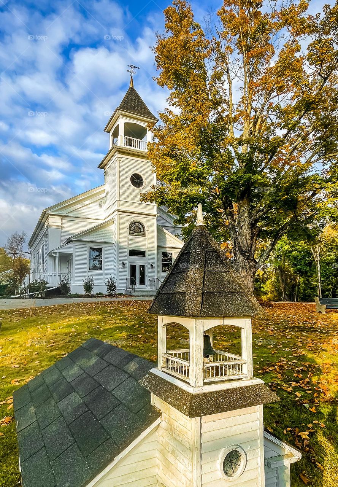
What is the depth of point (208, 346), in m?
3.156
